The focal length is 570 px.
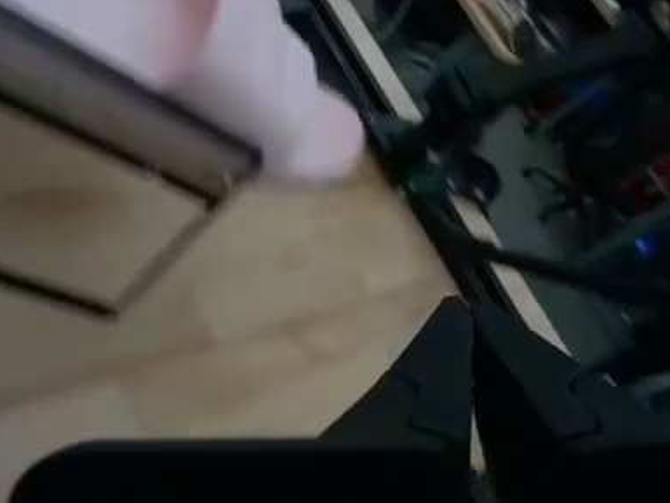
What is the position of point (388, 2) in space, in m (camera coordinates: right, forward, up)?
(0.254, 2.579, 1.162)

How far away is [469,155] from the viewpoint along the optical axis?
32.76 inches

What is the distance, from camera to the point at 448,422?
0.201 feet

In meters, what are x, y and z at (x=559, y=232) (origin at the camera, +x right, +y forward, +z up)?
(1.452, 3.479, 0.121)

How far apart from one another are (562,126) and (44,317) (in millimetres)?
4226

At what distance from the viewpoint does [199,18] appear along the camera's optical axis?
28.9 centimetres

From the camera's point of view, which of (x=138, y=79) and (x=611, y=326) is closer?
(x=138, y=79)

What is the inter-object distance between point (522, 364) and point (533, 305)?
75.7cm

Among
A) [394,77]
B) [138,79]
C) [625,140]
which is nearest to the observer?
[138,79]

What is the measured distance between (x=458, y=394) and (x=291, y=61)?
270 mm

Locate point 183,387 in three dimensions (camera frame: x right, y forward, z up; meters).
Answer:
(-0.100, 0.399, -0.091)

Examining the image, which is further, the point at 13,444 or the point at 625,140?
the point at 625,140

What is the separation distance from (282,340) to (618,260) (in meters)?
2.348

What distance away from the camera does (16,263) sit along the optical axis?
1.224 ft

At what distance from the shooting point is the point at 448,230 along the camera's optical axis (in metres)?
0.706

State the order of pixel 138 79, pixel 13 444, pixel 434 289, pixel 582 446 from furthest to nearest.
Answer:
pixel 434 289
pixel 13 444
pixel 138 79
pixel 582 446

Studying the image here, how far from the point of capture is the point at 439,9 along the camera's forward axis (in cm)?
241.2

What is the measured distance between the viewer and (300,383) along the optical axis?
46.4cm

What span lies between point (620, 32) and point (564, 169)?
10.806 feet

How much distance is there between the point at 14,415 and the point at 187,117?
0.627 feet

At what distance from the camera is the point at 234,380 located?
0.427 meters

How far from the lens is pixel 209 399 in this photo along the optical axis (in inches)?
16.02

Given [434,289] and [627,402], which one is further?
[434,289]
